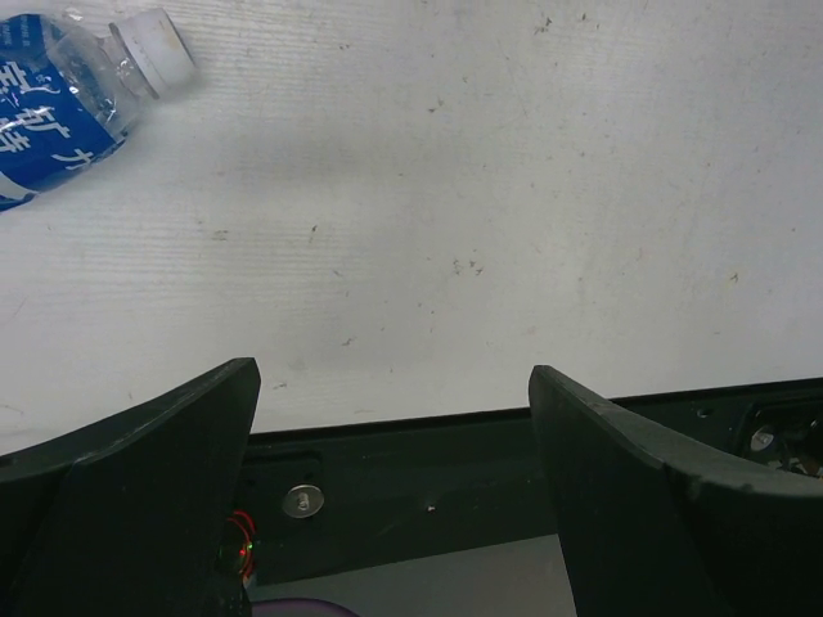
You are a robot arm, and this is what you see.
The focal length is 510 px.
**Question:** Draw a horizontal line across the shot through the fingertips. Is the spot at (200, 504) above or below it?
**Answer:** In the shot, the spot at (200, 504) is below the fingertips.

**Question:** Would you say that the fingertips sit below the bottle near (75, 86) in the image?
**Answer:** Yes.

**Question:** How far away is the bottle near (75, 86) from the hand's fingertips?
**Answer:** It's 16.8cm.

